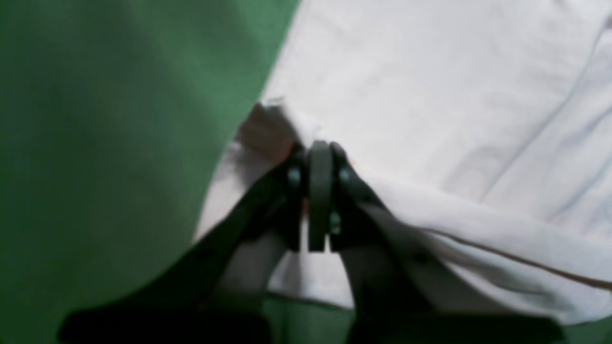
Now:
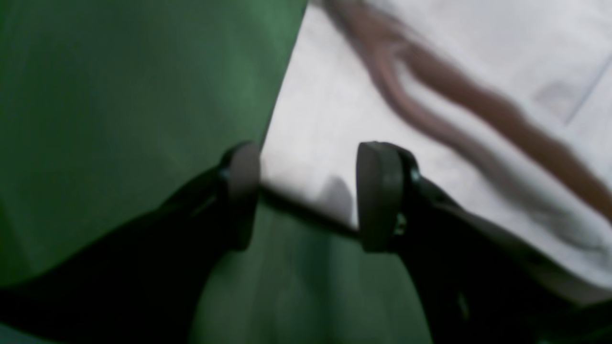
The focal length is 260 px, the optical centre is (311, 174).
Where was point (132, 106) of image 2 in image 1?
[59, 194]
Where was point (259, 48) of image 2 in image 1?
[192, 127]
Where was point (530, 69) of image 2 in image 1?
[462, 126]
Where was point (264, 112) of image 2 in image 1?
[201, 189]
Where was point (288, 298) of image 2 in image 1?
out of view
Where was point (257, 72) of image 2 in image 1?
[191, 151]
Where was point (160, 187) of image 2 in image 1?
[94, 273]
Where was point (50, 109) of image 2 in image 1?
out of view
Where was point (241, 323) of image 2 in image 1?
out of view
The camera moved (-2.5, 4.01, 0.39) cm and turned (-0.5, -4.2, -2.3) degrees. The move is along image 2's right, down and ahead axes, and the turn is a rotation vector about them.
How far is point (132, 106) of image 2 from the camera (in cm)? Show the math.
Same point in image 1: (59, 194)
Lens distortion: small
Without the rotation = (59, 194) rotated by (0.5, 4.2, 2.3) degrees = (93, 181)
Disparity in y = 181 - 106 = 75 px
Pixels from centre = 181 - 174 = 7 px
Depth = (focal length × move down - pixels from centre × move ahead) / disparity = (260 × 4.01 - 7 × 0.39) / 75 = (1042.6 - 2.73) / 75 = 1039.87 / 75 = 13.9 cm
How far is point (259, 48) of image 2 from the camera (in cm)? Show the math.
Same point in image 1: (192, 127)
Lens distortion: small
Without the rotation = (192, 127) rotated by (0.5, 4.2, 2.3) degrees = (216, 122)
Disparity in y = 122 - 48 = 74 px
Pixels from centre = 122 - 174 = -52 px
Depth = (focal length × move down - pixels from centre × move ahead) / disparity = (260 × 4.01 - (-52) × 0.39) / 74 = (1042.6 - (-20.28)) / 74 = 1062.88 / 74 = 14.4 cm
